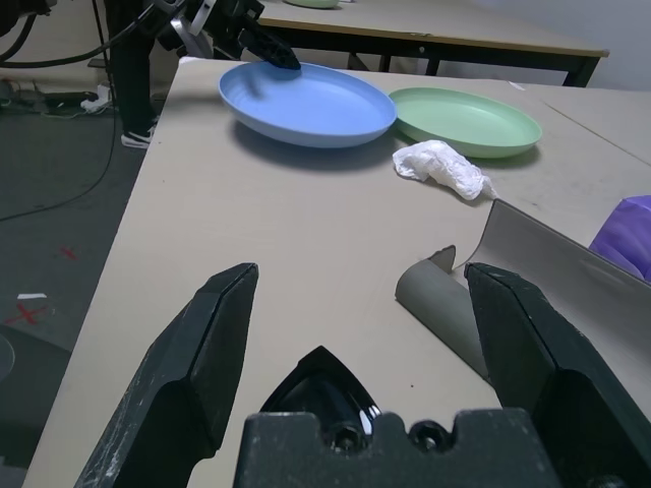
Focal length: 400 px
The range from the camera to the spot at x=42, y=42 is 1.937 m.
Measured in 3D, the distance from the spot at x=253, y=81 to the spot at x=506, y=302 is 0.444 m.
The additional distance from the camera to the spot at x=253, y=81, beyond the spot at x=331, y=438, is 0.410 m.
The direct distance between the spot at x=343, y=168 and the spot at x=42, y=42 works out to 2.276 m.
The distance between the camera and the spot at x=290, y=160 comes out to 0.387 m.
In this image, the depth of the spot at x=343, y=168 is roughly 0.388 m.
